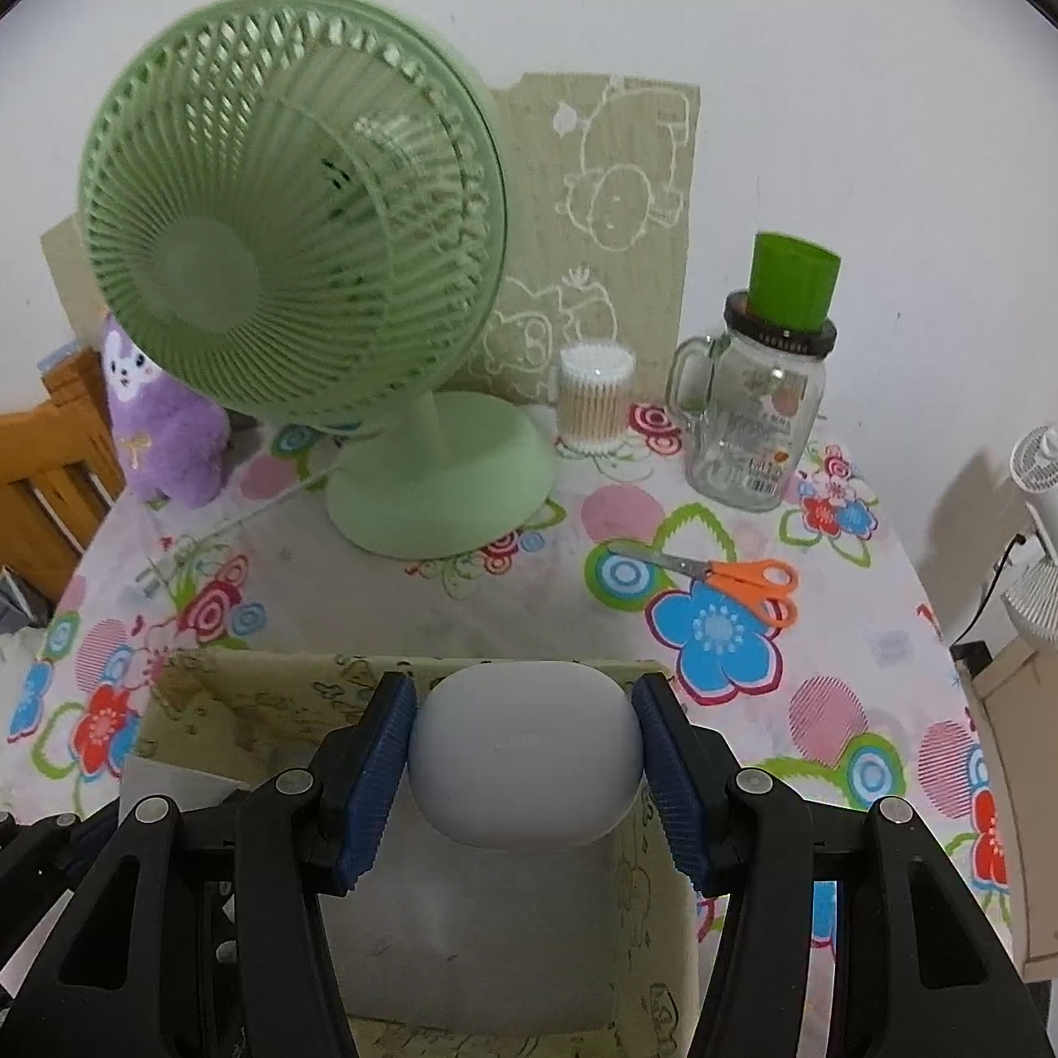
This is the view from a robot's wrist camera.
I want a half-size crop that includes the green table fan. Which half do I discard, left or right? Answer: Right
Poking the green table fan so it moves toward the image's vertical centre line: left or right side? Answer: Left
